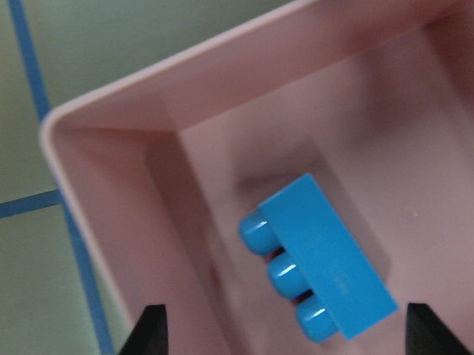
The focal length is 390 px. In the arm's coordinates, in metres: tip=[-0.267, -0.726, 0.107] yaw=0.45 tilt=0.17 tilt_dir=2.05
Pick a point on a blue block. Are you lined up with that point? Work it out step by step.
Blue block: pixel (322, 260)
Spot straight below the gripper: (280, 268)
Error right in the image ≈ 0.025 m
Error up in the image ≈ 0.006 m
Image right, in the arm's axes = (cos(yaw), sin(yaw)) = (cos(0.45), sin(0.45)) = (0.900, 0.435)
Image up, in the arm's axes = (-sin(yaw), cos(yaw)) = (-0.435, 0.900)
Move = error right * image right + error up * image up = 0.025 * (0.900, 0.435) + 0.006 * (-0.435, 0.900) = (0.020, 0.016) m
Goal = tip + move = (-0.267, -0.726) + (0.020, 0.016) = (-0.247, -0.710) m
Length of the move = sqrt(0.020^2 + 0.016^2) = 0.026 m
Lined up (within 0.02 m)? 0.026 >= 0.02, so no
